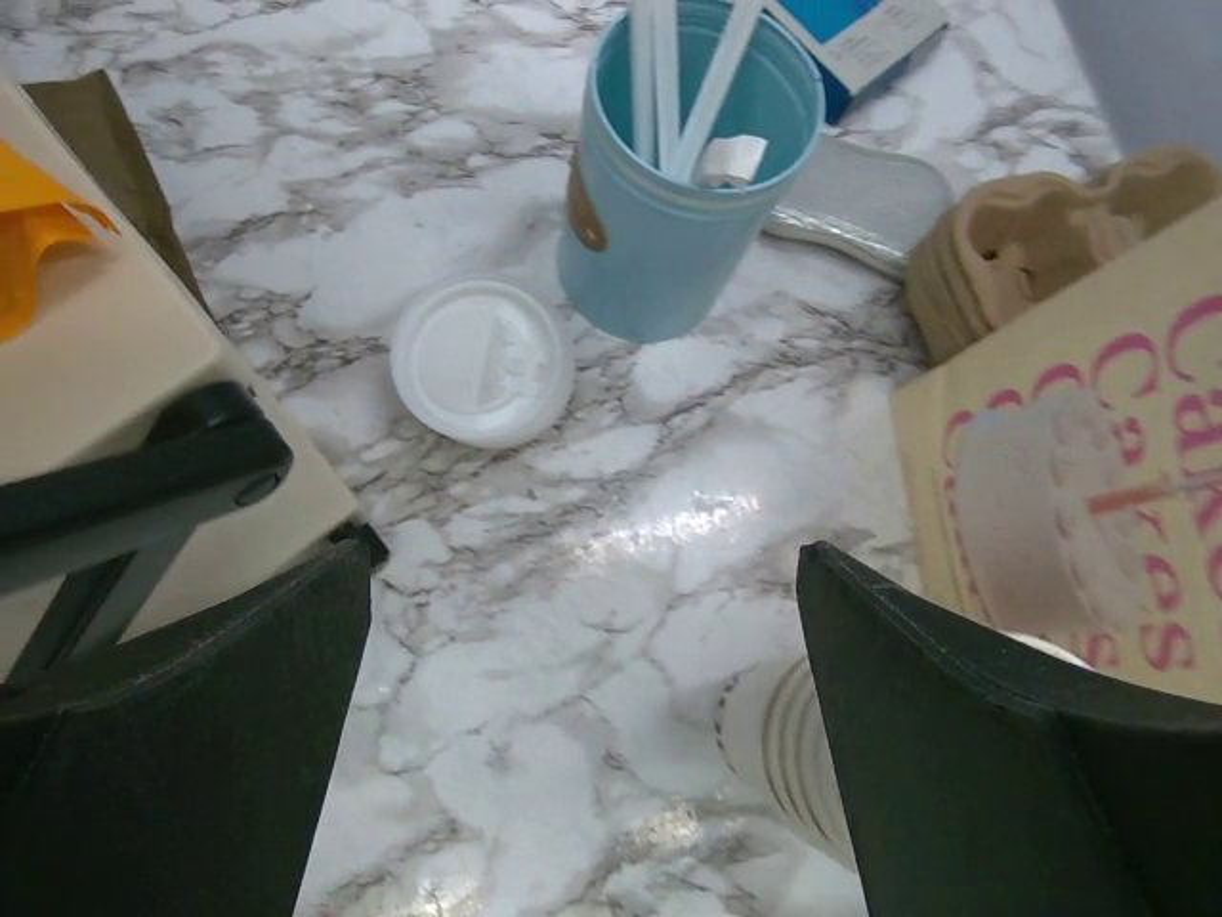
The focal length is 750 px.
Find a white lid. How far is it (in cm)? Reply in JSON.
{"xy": [482, 354], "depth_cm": 40.5}
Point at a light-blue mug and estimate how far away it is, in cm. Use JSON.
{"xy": [652, 243], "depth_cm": 35.7}
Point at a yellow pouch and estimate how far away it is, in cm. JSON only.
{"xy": [41, 220], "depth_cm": 16.4}
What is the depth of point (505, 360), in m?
0.406
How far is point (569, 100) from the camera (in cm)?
49.5
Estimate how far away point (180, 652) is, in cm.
9.1
